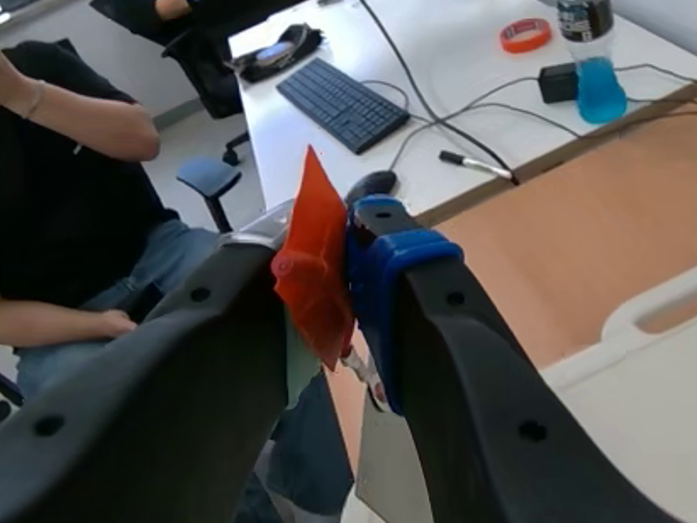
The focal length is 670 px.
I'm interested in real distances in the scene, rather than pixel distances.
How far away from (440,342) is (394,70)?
1221 millimetres

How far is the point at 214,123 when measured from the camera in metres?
3.107

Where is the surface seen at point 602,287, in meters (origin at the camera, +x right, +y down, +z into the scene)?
(0.281, 0.029, 0.714)

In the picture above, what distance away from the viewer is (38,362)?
4.015 feet

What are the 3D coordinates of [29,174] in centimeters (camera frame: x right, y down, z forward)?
(-55.5, -15.5, 120.1)

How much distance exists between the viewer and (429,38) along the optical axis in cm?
128.9

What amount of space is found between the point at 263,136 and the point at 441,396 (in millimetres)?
1210

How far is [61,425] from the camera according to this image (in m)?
0.071

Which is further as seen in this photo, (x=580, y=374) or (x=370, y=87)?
(x=370, y=87)

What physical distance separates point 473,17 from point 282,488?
1057 millimetres

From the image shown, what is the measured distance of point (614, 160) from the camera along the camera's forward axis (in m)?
0.845

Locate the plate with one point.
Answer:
[390,472]

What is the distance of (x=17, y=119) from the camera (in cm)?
117.8

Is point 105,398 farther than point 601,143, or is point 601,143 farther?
point 601,143

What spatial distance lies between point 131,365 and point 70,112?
113.6cm

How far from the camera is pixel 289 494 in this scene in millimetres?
1464

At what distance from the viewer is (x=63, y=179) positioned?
1.241 m

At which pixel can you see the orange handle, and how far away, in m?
(314, 250), 0.107 m

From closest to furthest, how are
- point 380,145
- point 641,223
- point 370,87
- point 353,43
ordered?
point 641,223, point 380,145, point 370,87, point 353,43
